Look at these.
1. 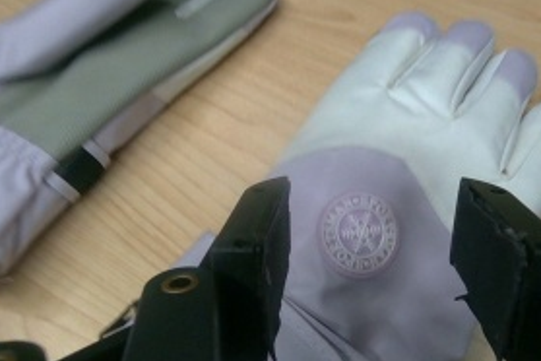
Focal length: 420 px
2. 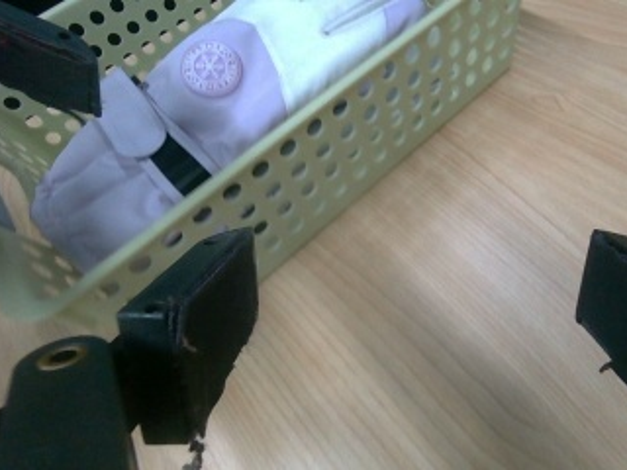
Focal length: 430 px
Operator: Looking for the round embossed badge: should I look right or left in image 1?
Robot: right
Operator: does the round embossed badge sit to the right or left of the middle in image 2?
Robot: left
